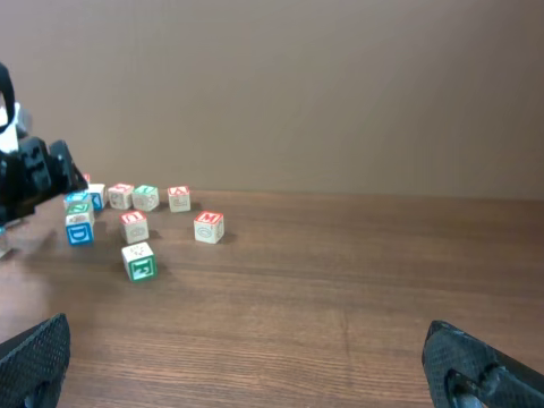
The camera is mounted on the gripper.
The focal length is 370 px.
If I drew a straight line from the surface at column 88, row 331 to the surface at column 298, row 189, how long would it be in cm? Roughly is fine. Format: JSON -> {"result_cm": 40}
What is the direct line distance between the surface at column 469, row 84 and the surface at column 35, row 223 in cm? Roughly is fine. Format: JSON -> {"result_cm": 67}
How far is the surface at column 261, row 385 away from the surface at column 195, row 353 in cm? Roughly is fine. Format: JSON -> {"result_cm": 7}
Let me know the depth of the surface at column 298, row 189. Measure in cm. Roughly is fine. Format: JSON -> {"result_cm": 64}
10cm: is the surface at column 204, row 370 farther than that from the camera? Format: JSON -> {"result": true}
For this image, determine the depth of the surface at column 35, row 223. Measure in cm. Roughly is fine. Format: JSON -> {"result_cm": 51}
